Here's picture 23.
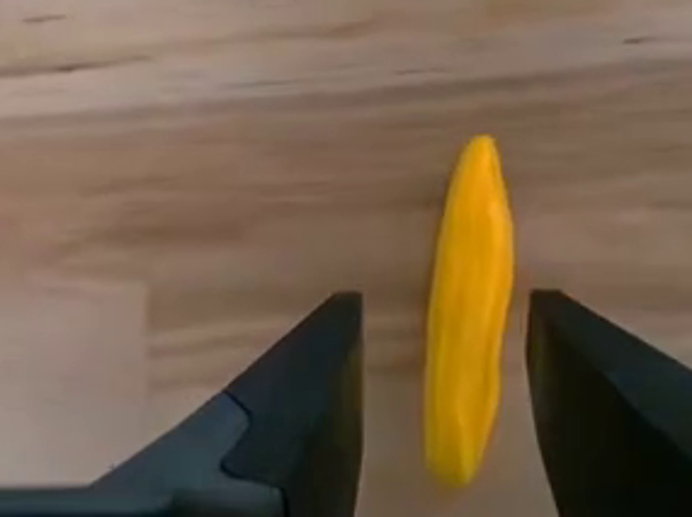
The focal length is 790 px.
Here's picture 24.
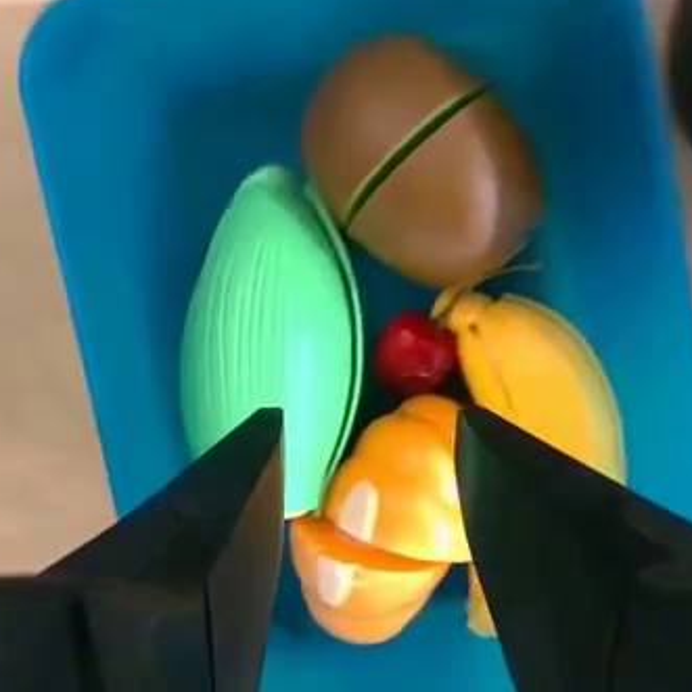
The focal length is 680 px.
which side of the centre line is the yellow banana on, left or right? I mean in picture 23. Right
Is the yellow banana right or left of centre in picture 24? Right
